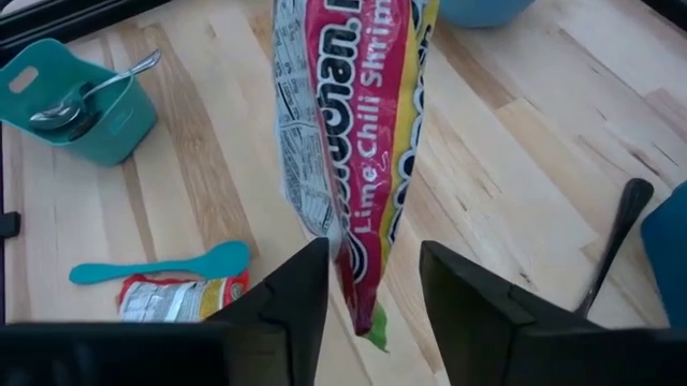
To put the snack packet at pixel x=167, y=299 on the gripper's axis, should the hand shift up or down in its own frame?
Down.

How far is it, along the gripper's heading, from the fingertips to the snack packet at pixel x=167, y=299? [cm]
12.9 cm.

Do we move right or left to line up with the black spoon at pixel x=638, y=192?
Right.

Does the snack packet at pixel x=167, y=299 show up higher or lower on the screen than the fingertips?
Lower.

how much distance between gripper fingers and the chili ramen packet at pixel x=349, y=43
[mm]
61 mm.

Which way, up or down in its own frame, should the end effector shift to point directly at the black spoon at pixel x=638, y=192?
Down.

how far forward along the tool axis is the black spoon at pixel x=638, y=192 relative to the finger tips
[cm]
18.4 cm.

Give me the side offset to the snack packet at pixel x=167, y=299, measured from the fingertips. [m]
Left: 0.148 m.

